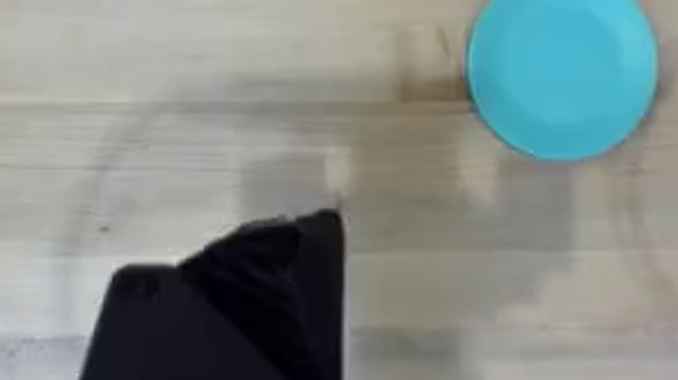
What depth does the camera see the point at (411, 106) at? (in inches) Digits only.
19.8

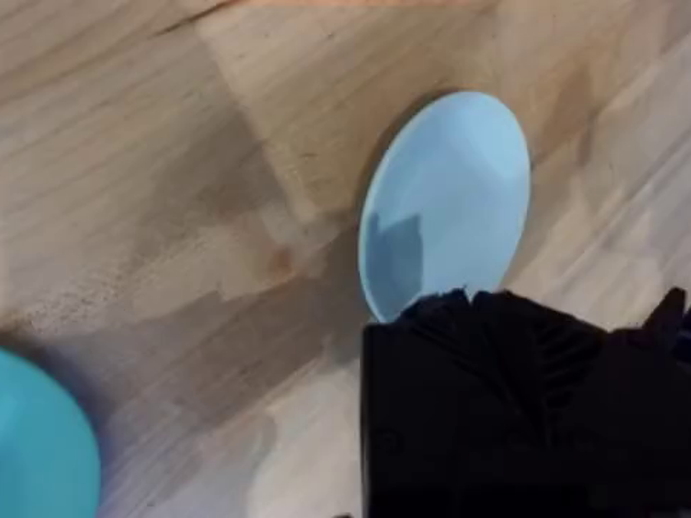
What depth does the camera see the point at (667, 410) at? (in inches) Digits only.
5.2

